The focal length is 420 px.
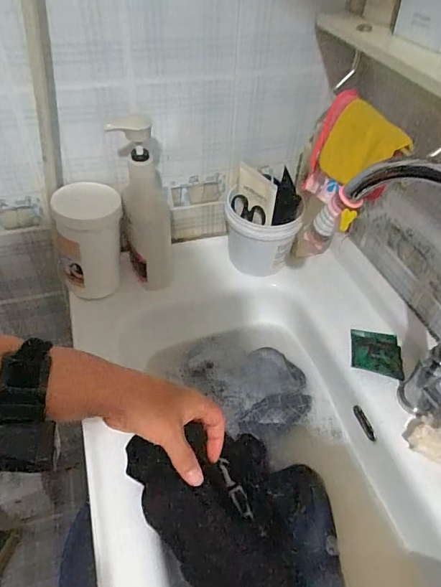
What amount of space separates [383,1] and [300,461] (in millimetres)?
590

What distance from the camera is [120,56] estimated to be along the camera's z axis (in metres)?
0.552

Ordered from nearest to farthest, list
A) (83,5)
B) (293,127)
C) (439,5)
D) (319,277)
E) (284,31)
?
1. (439,5)
2. (83,5)
3. (284,31)
4. (293,127)
5. (319,277)

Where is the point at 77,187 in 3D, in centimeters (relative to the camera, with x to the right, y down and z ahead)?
(-20.9, -15.6, 62.4)

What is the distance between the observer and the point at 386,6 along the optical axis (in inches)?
19.21

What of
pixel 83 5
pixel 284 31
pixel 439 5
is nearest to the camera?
pixel 439 5

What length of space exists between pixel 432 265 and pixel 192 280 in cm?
37.1

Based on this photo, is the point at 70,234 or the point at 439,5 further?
the point at 70,234

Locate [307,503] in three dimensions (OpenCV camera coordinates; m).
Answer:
(0.115, 0.277, 0.560)

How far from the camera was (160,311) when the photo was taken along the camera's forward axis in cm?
72.0

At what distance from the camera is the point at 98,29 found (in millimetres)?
531

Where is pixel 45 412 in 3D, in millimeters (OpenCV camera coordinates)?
(-136, 93, 331)

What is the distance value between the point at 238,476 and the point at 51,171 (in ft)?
1.697

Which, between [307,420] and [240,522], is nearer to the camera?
[240,522]

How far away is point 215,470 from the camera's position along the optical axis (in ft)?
1.847

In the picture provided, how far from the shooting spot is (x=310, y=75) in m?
0.618

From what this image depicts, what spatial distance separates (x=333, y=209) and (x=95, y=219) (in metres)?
0.310

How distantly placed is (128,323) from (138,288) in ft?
0.236

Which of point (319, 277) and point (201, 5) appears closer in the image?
point (201, 5)

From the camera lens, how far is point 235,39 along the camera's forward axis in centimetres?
56.6

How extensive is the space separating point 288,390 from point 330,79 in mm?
469

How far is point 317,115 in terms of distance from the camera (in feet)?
2.108

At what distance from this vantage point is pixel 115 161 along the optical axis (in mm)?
642
